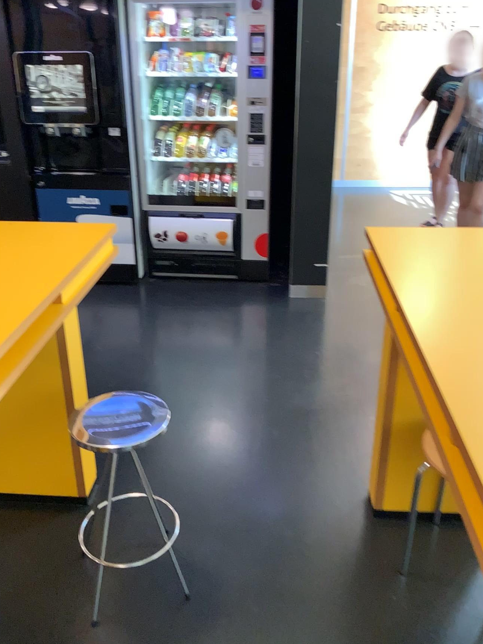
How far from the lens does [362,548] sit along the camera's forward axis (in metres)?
2.01

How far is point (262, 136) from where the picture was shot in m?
3.84

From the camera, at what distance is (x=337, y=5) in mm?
3272

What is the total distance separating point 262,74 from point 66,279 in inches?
91.3

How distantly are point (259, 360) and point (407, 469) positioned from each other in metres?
1.27

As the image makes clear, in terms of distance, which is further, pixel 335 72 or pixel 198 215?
pixel 198 215

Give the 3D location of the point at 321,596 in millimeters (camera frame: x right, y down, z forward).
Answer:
(242, 834, 1845)

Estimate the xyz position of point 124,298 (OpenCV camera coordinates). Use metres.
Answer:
(-0.78, -0.15, 3.97)

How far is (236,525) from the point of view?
2117 millimetres

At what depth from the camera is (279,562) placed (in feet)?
6.45

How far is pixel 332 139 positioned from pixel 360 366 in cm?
138

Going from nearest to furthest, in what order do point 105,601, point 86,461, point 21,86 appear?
point 105,601
point 86,461
point 21,86

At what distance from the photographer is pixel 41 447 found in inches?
83.4

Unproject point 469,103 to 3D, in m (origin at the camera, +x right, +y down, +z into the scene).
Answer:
(1.55, -1.49, 4.02)

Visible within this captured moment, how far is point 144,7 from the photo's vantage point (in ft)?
11.8

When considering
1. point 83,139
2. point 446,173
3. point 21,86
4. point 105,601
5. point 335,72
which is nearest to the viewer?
point 105,601

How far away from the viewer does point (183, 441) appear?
8.39ft

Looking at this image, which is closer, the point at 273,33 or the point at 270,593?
the point at 270,593

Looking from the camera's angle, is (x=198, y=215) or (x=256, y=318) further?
(x=198, y=215)

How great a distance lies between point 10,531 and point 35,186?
102 inches

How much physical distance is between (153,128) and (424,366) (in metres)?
3.20

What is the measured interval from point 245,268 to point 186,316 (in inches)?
29.7

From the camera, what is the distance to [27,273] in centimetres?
186
